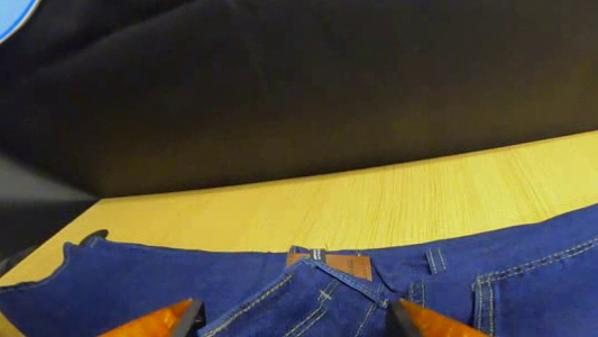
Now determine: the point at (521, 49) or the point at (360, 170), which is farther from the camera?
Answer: The point at (360, 170).
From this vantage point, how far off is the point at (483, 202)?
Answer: Roughly 29.5 cm.
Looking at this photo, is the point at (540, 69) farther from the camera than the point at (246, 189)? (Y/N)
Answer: N.
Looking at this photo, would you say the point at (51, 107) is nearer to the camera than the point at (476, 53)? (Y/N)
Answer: N.
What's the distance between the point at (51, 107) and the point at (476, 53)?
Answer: Roughly 56.9 cm.
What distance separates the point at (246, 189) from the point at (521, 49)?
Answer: Roughly 36.6 cm.
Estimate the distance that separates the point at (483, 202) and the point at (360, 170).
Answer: Roughly 16.0 cm.
